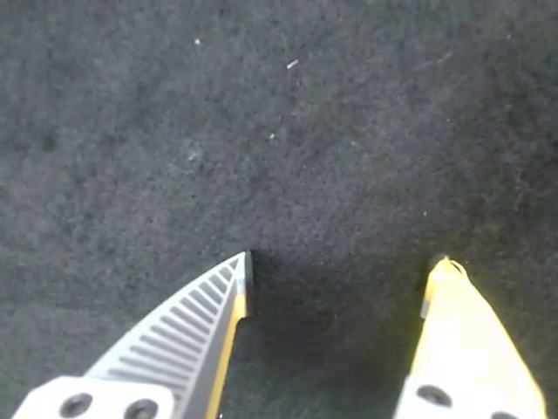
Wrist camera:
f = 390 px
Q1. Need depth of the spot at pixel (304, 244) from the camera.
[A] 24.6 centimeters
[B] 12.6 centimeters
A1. B

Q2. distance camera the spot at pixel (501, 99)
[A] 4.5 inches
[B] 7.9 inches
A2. A

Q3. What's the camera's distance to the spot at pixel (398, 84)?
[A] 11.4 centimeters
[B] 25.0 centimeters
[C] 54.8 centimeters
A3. A

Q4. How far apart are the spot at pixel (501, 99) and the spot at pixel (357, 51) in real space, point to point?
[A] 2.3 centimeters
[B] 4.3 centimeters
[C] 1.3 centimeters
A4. B

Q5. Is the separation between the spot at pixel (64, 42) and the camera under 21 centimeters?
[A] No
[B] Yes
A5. B

